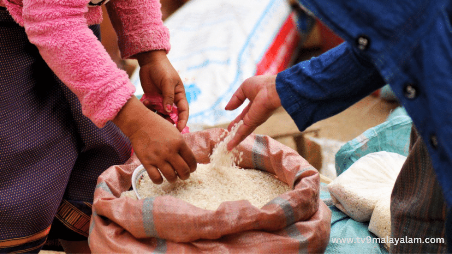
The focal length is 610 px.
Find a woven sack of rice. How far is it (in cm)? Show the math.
Location: (222, 222)
Opposite edges: (92, 218), (322, 202)
Apparent span = √((322 − 92)² + (218 − 202)²) = 231 px
True span ≈ 41.0 cm
Depth = focal length × true span / apparent span = 610 × 41.0 / 231 = 108.3 cm
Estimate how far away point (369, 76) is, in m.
1.04
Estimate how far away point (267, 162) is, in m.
1.30
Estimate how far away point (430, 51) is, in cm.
85.0
